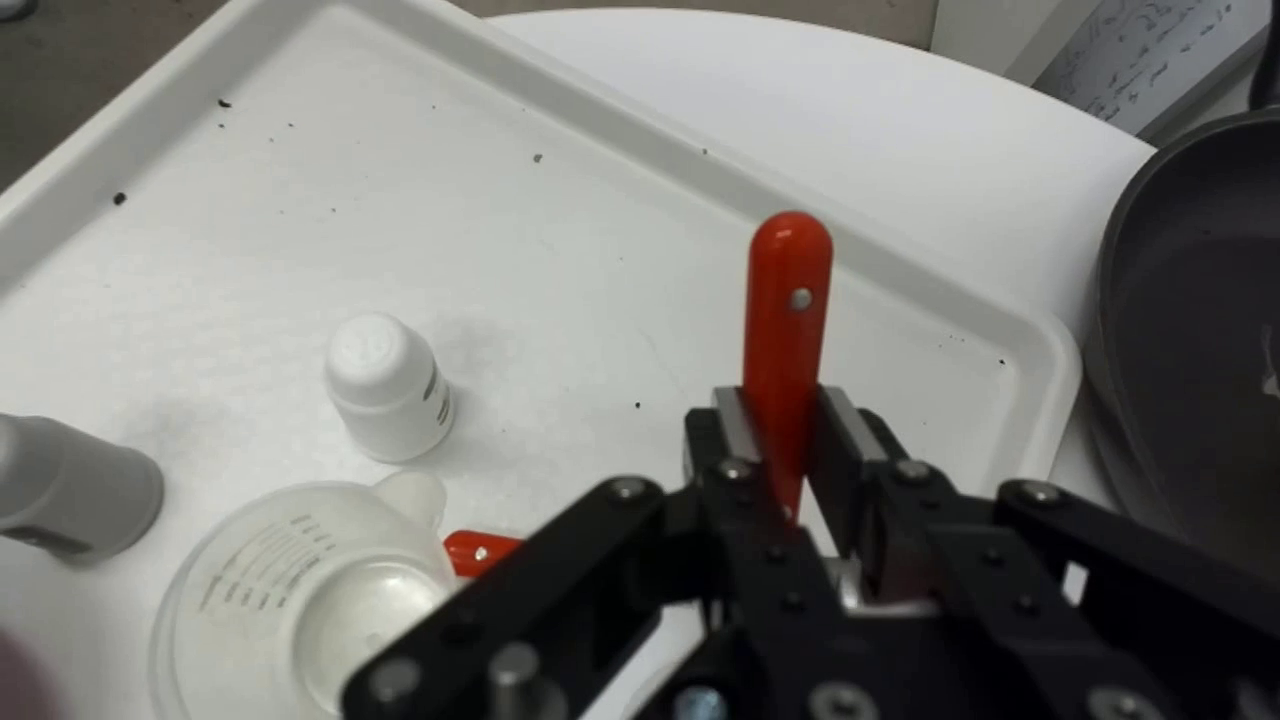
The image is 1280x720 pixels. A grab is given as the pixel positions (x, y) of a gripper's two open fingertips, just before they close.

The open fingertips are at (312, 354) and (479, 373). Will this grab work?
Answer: Yes

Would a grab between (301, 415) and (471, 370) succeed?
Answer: Yes

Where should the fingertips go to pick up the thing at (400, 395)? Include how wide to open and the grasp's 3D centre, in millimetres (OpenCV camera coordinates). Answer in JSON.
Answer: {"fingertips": [[316, 432], [462, 352]], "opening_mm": 60, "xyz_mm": [-93, 12, 278]}

